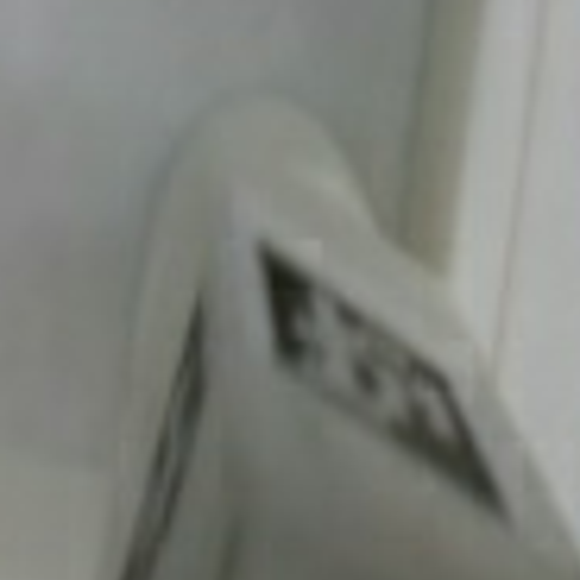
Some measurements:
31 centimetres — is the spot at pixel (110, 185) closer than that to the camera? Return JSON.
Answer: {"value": true}
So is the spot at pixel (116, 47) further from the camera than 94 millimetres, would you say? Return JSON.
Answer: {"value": true}
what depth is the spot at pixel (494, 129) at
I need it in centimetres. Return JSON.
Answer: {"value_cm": 11.4}
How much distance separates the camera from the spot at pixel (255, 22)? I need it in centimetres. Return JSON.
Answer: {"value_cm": 13.5}
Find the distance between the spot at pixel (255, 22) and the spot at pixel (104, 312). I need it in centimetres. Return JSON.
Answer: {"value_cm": 3.1}
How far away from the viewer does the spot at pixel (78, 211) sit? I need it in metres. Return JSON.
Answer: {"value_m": 0.137}
